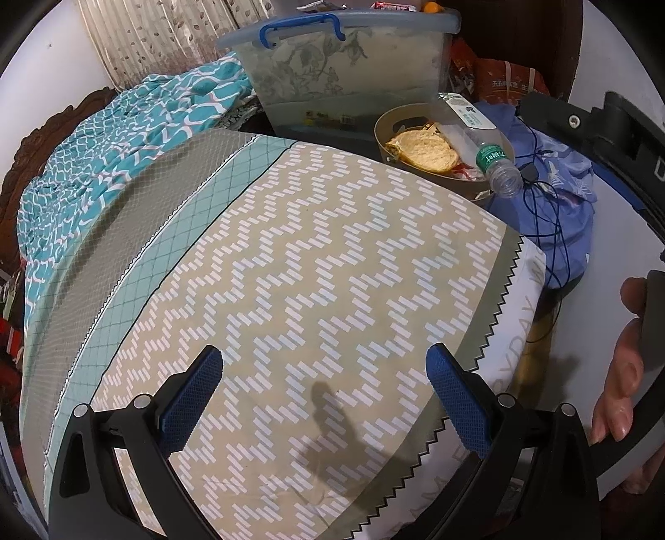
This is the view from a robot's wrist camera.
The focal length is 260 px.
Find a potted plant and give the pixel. potted plant not visible
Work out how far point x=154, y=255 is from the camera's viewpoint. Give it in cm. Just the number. 27.0
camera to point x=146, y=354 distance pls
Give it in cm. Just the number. 20.4
